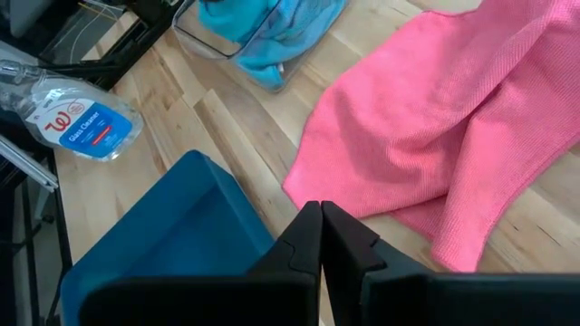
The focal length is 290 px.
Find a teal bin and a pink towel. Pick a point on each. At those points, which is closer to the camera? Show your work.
Teal bin: pixel (190, 232), depth ≈ 39.0 cm
Pink towel: pixel (441, 123), depth ≈ 27.0 cm
Depths: 27.0 < 39.0
Closer: pink towel
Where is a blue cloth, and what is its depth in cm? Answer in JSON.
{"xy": [301, 18], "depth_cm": 35.8}
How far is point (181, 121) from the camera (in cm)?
47.8
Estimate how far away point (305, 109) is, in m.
0.379
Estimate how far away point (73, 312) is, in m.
0.353
